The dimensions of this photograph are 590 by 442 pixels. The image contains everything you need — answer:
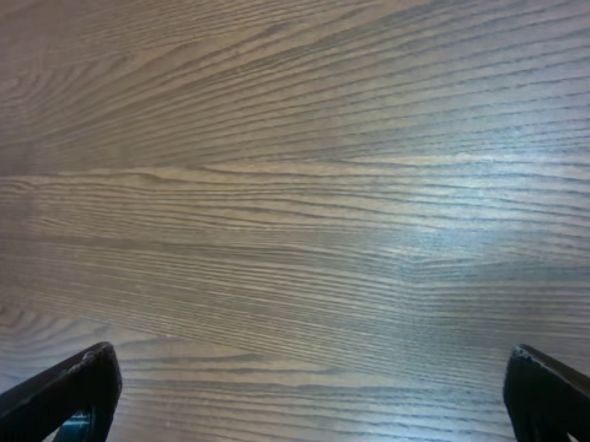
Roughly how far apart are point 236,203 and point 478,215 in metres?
0.199

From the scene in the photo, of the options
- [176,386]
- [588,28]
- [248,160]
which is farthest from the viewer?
[176,386]

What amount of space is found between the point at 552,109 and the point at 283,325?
9.92 inches

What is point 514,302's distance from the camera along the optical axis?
25.8 centimetres

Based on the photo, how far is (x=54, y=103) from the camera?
473 mm

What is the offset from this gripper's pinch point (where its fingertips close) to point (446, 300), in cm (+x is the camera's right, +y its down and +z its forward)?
(10.3, 2.1, 18.1)

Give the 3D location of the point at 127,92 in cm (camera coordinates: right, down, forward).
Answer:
(-17.5, -13.5, 42.1)

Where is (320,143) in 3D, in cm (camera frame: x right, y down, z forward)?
(2.1, -6.3, 32.3)

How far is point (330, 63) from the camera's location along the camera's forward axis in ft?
1.055

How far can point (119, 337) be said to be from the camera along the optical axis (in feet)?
1.356

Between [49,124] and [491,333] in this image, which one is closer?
[491,333]

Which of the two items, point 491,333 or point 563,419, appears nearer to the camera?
point 563,419

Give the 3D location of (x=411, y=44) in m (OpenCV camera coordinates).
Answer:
(0.087, -0.132, 0.293)

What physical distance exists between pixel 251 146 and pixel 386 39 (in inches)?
5.53

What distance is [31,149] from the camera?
1.604ft

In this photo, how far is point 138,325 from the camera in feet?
1.322

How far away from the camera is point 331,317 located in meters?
0.313

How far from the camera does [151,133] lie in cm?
40.4

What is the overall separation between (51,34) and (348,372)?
506 mm

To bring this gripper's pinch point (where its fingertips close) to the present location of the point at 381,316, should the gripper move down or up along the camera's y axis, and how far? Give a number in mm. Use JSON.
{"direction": "down", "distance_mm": 37}

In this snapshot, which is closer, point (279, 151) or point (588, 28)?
point (588, 28)

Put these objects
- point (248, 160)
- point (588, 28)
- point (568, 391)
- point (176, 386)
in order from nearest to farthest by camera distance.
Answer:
1. point (568, 391)
2. point (588, 28)
3. point (248, 160)
4. point (176, 386)

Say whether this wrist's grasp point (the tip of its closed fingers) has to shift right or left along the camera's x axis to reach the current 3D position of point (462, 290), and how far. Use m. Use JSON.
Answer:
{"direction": "right", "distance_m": 0.113}

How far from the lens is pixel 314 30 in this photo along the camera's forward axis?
0.329 m

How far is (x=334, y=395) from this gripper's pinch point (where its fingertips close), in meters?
0.240

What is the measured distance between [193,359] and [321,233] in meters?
0.172

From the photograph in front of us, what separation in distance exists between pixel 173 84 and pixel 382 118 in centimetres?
21.5
